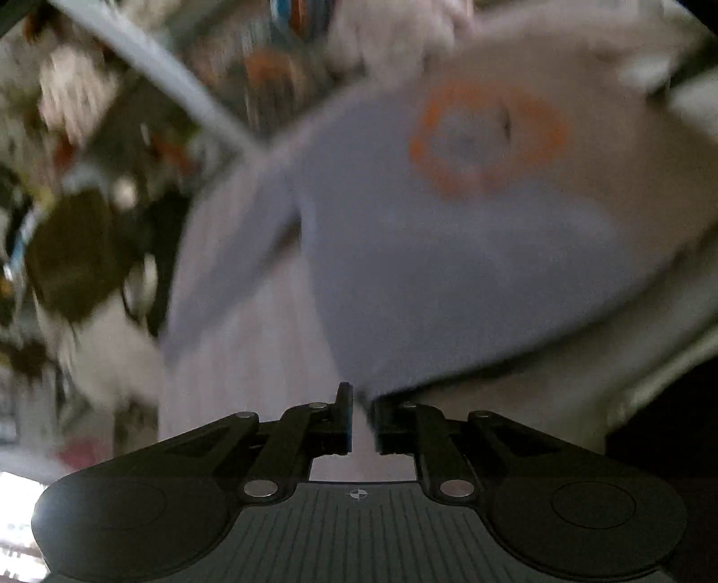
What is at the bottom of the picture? It is a black two-fingered gripper.
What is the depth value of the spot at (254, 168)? 18.3 inches.
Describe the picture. A blurry, tilted view shows a black gripper at a grey long-sleeved garment with an orange ring on it, laid on a pale surface with clutter behind.
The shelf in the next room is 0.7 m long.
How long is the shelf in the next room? The shelf in the next room is 0.7 m long.
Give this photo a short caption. Gripper over a grey garment
